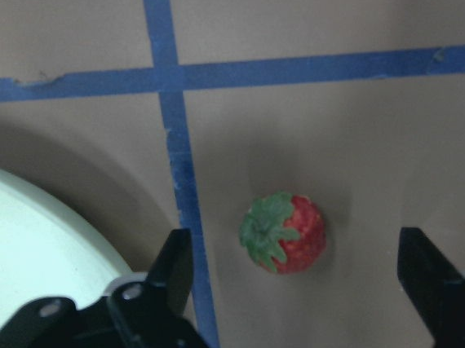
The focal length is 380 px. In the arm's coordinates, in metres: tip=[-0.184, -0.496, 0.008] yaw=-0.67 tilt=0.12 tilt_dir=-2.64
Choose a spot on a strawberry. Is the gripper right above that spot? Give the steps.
Strawberry: at (281, 231)
Spot straight below the gripper: (295, 245)
Error right in the picture ≈ -0.005 m
Error up in the picture ≈ 0.018 m
Picture right, in the arm's axes = (cos(yaw), sin(yaw)) = (cos(-0.67), sin(-0.67)) = (0.784, -0.621)
Picture up, in the arm's axes = (-sin(yaw), cos(yaw)) = (0.621, 0.784)
Move = error right · picture right + error up · picture up = -0.005 · (0.784, -0.621) + 0.018 · (0.621, 0.784) = (0.007, 0.017) m
Target = tip + move = (-0.184, -0.496) + (0.007, 0.017) = (-0.177, -0.479) m
Distance to move = √(0.007² + 0.017²) = 0.018 m
Lined up (within 0.02 m)? 0.018 < 0.02, so yes
